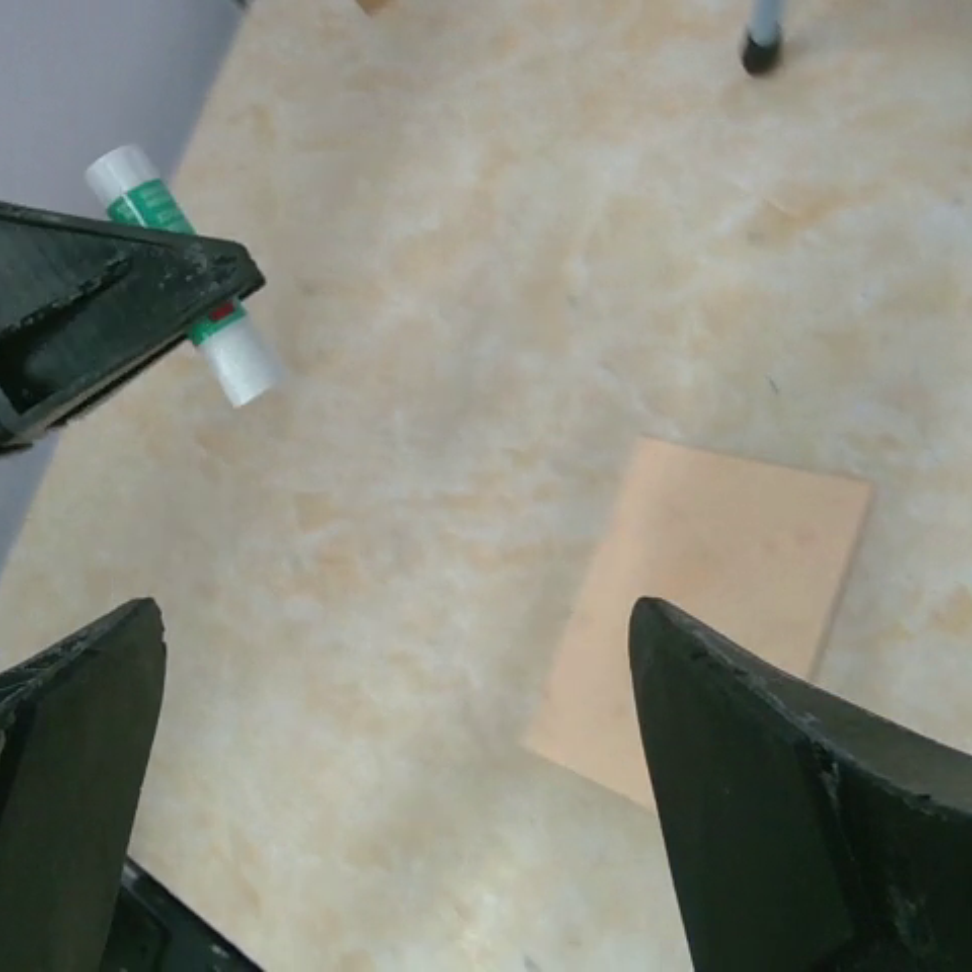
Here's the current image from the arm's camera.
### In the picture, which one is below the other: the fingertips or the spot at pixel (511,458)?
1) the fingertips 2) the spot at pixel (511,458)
1) the fingertips

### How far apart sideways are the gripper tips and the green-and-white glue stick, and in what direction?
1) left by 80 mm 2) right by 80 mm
1) left by 80 mm

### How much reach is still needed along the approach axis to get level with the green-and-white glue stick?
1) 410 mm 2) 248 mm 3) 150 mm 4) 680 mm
3) 150 mm

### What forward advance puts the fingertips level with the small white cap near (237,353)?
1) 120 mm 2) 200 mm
1) 120 mm

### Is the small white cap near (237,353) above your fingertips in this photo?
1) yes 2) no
1) yes

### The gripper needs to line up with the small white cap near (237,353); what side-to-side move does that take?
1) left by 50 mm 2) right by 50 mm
1) left by 50 mm

